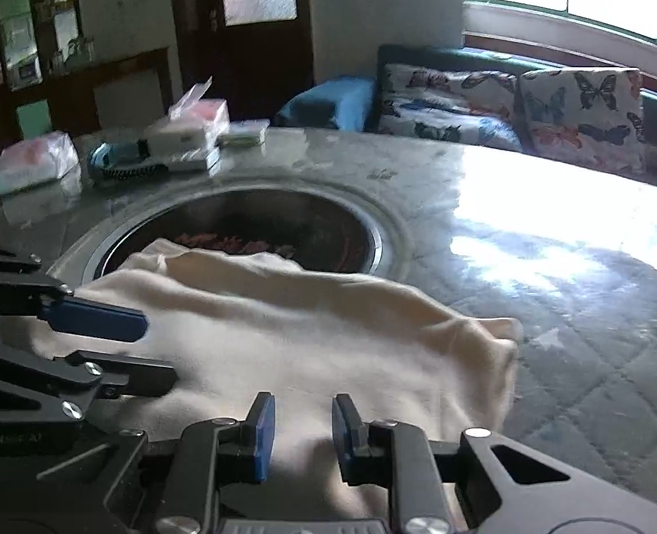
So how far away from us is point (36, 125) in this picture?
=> Approx. 115.5 inches
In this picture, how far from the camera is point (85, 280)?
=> Approx. 12.6 inches
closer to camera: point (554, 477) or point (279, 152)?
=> Point (554, 477)
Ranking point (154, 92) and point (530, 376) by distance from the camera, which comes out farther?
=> Point (154, 92)
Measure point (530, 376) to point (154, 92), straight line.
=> Approx. 109.4 inches
